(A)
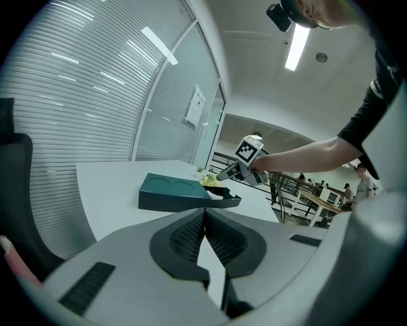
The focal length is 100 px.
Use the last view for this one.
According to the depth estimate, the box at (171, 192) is 0.30 m from the camera.
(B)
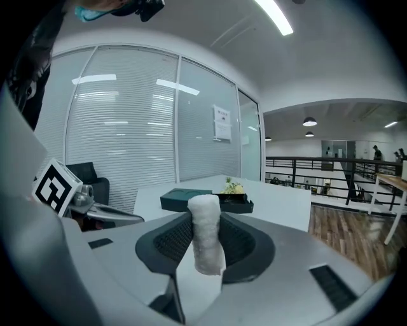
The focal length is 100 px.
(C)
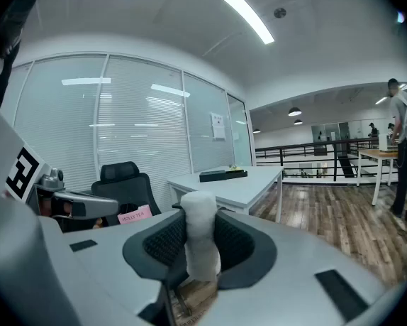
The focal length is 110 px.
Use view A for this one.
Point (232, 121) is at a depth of 3.77 m.
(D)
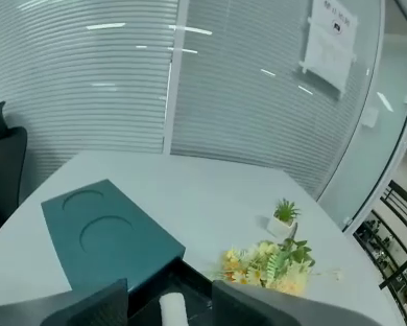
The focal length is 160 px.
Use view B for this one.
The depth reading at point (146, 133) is 0.81 m.
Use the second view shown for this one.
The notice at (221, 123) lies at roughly 1.32 m from the camera.
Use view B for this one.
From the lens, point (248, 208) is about 0.39 m away.
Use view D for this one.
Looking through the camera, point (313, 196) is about 1.07 m away.
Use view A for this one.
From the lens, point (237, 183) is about 0.90 m away.
